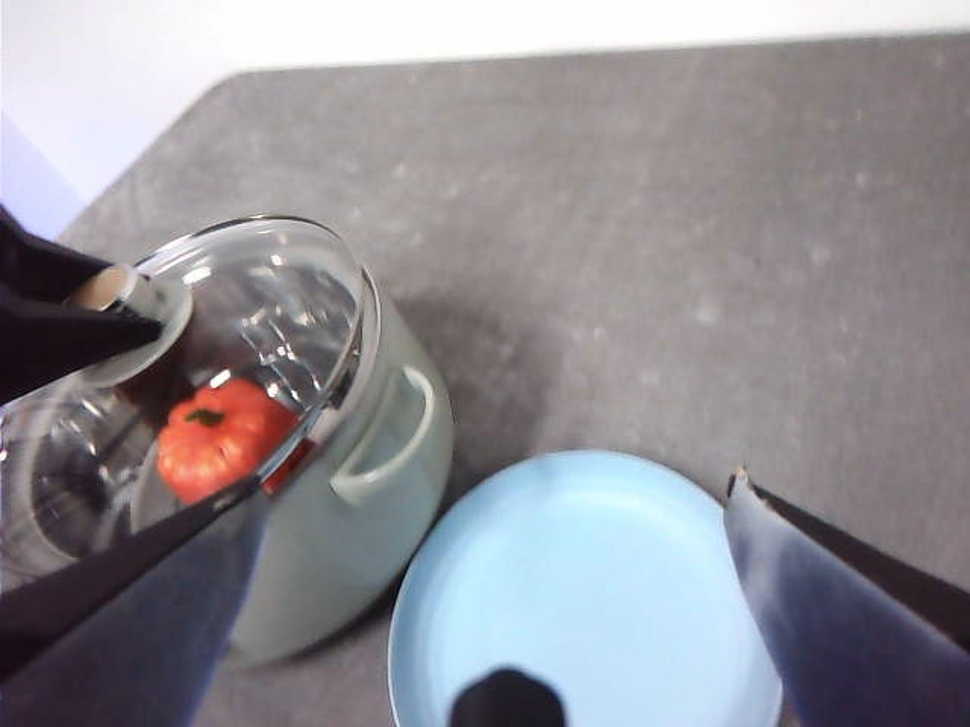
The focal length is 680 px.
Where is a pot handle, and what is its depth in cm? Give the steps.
Position in the image: (355, 485)
Edges: (351, 503), (427, 379)
Size in the image = √((427 - 351)² + (503 - 379)²) = 145 px
Actual size ≈ 7.2 cm
Distance = focal length × actual size / size in the image = 680 × 7.2 / 145 = 33.8 cm
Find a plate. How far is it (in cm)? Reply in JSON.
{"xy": [581, 571], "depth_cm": 38.7}
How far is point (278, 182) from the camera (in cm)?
75.8
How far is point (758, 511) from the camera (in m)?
0.116
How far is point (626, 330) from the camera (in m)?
0.486
